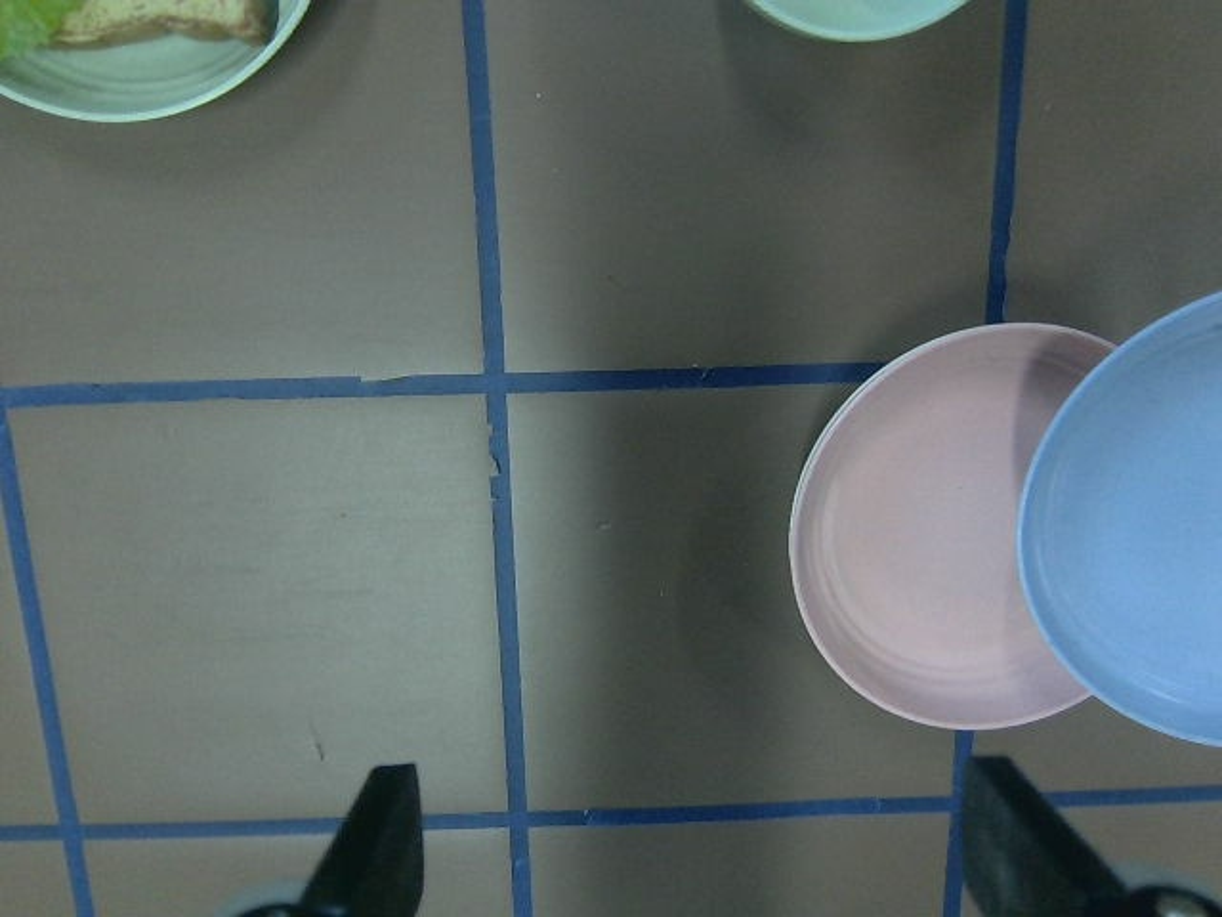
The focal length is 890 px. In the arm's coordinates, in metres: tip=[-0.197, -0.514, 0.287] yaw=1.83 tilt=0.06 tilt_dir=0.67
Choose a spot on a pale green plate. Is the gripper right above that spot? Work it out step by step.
Pale green plate: at (142, 75)
Where the gripper would land: (630, 479)
Offset right in the picture ≈ -0.212 m
Offset up in the picture ≈ 0.191 m
Picture right, in the arm's axes = (cos(yaw), sin(yaw)) = (cos(1.83), sin(1.83)) = (-0.256, 0.967)
Picture up, in the arm's axes = (-sin(yaw), cos(yaw)) = (-0.967, -0.256)
Move = offset right * picture right + offset up * picture up = -0.212 * (-0.256, 0.967) + 0.191 * (-0.967, -0.256) = (-0.130, -0.254) m
New position = tip + move = (-0.197, -0.514) + (-0.130, -0.254) = (-0.327, -0.768) m
Distance to move = sqrt((-0.130)^2 + (-0.254)^2) = 0.285 m
Lined up (within 0.02 m)? 0.285 >= 0.02, so no
